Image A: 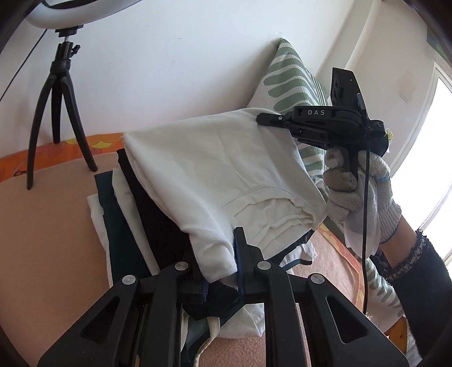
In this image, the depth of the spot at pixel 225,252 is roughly 84 millimetres.
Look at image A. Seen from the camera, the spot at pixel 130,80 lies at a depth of 268 millimetres.
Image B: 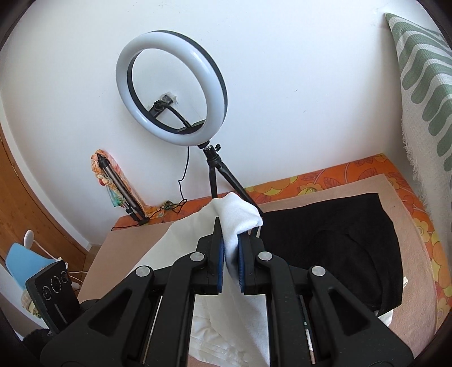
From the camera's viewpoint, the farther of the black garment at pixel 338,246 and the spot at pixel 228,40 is the spot at pixel 228,40.
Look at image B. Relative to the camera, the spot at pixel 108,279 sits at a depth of 439 millimetres.
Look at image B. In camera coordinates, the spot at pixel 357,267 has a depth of 158 millimetres.
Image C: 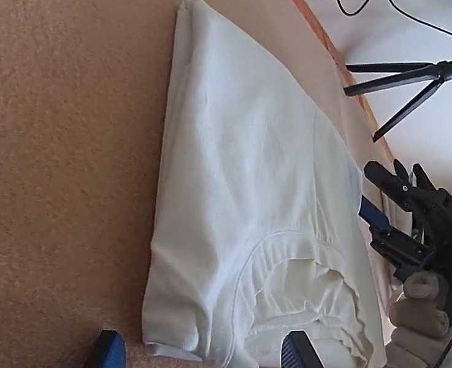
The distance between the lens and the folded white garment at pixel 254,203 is 162 millimetres.
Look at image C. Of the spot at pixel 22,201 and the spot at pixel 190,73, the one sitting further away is the spot at pixel 190,73.
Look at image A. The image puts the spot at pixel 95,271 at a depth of 126 millimetres.
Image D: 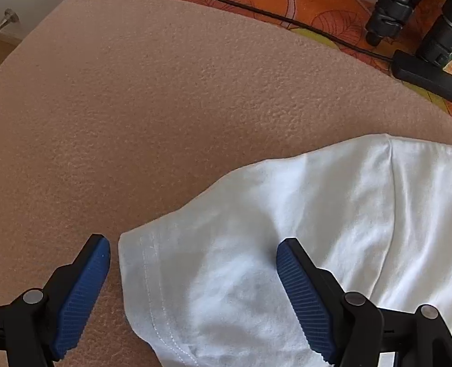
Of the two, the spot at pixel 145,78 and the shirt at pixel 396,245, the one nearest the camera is the shirt at pixel 396,245.
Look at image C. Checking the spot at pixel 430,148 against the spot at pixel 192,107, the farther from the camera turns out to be the spot at pixel 430,148.
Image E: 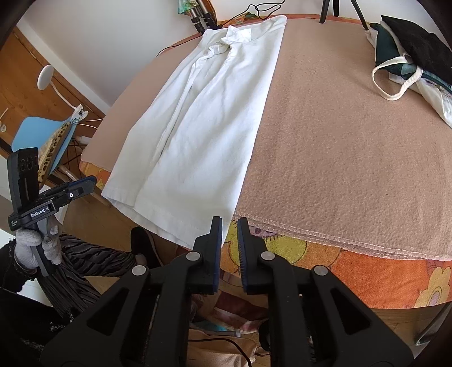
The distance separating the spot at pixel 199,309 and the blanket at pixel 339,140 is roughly 586 millimetres.
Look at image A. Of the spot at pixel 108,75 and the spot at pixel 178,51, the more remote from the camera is the spot at pixel 178,51.
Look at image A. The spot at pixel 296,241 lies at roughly 199 millimetres from the camera.
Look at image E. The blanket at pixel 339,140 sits 133 millimetres from the camera.
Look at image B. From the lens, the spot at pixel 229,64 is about 329 millimetres away.
